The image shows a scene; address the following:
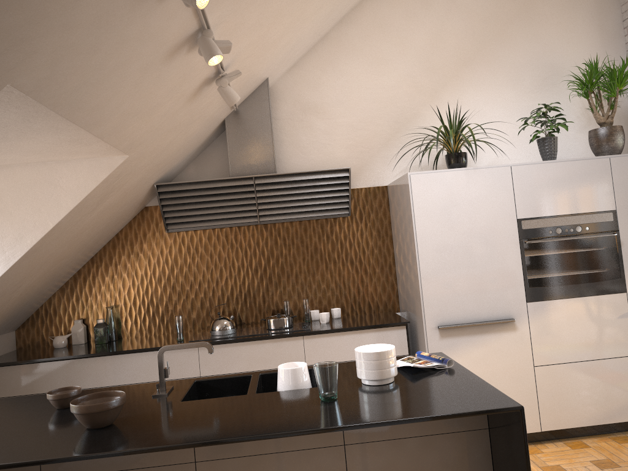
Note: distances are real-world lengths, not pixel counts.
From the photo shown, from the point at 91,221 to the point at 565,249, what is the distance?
334 cm

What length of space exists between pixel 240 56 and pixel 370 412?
237cm

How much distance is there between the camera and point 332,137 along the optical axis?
15.3ft

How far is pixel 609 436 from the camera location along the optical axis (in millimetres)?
3862

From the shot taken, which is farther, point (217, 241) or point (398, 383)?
point (217, 241)

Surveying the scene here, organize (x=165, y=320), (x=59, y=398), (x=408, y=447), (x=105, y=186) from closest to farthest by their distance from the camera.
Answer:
(x=408, y=447), (x=59, y=398), (x=105, y=186), (x=165, y=320)

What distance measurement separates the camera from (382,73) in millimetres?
4725

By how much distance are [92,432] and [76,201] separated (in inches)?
64.0

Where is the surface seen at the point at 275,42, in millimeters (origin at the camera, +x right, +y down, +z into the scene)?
(-268, -1189, 3804)

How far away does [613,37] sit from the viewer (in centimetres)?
486

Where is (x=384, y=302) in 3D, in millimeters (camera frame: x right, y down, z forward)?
(593, 762, 4590)

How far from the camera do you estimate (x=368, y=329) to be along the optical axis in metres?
3.99

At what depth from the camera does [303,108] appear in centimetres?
467

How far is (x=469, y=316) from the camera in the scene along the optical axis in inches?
151

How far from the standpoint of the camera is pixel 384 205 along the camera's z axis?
4.65m

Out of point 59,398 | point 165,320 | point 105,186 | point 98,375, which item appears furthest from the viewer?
point 165,320

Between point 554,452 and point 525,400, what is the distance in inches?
14.5

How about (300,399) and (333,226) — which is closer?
(300,399)

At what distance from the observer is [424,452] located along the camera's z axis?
222 centimetres

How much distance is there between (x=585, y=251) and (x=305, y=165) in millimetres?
2259

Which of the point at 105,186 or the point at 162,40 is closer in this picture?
the point at 162,40

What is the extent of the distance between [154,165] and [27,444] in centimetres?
221

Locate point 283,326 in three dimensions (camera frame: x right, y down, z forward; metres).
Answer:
(-0.23, 0.87, 4.12)
